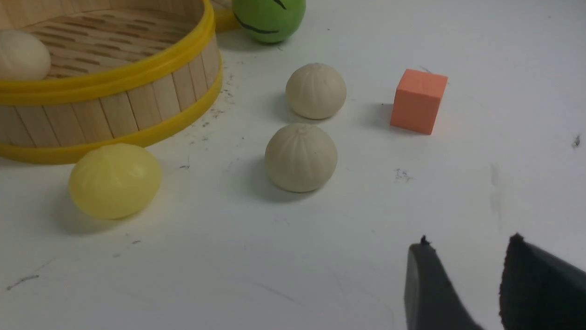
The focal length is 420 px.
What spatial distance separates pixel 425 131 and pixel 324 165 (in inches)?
4.23

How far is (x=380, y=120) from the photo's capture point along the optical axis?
1.160 ft

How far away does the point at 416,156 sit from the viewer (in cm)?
31.8

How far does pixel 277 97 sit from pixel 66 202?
188 millimetres

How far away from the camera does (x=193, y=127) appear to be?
353 millimetres

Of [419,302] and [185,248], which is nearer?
[419,302]

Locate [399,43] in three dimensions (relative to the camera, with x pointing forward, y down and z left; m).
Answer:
(0.458, -0.131, -0.116)

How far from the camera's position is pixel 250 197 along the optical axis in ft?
0.95

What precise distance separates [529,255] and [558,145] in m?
0.27

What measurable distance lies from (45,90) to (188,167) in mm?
103

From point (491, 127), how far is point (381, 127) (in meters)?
0.09

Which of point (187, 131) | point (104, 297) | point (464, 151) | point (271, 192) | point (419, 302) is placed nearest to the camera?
point (419, 302)

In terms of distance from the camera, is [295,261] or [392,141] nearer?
[295,261]

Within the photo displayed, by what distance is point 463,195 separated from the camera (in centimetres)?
28.6

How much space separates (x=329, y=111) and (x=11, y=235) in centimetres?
23.9

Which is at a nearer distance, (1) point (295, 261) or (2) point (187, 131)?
(1) point (295, 261)

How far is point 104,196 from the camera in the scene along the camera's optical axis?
256mm

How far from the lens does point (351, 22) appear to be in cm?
50.1

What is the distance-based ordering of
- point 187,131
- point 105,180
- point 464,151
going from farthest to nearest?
point 187,131 > point 464,151 > point 105,180

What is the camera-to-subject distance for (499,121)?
0.35 meters

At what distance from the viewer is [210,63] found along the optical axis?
362 millimetres

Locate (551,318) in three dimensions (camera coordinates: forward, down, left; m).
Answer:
(0.085, 0.032, -0.053)

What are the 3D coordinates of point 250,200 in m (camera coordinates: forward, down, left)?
(0.288, 0.024, 0.029)
